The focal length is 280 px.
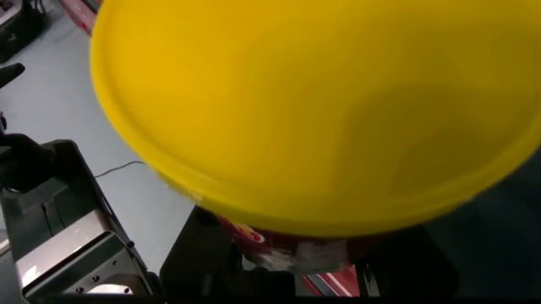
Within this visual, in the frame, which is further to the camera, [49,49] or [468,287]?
[49,49]

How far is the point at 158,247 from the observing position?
4.144 feet

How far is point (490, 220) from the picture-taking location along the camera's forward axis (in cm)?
21.6

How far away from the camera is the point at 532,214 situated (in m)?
0.213

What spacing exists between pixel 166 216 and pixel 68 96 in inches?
44.69

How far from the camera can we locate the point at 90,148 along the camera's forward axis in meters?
1.553

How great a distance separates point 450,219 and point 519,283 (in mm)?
55

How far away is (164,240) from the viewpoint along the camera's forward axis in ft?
4.182

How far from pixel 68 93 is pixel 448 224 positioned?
2.176m

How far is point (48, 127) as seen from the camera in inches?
66.20

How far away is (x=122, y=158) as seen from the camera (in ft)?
4.884

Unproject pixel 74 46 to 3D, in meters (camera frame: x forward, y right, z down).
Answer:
(1.993, -1.405, -0.771)

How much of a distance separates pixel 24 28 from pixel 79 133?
122.5 centimetres

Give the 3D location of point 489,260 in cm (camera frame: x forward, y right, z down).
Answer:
(20.4, 16.3, 8.0)

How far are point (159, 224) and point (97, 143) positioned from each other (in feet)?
2.137

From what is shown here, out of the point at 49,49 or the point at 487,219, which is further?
the point at 49,49

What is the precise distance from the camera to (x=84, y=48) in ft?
6.437

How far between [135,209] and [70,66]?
1.264 metres

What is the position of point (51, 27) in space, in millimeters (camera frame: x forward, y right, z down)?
(2167, -1714, -992)

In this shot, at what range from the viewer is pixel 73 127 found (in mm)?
1644
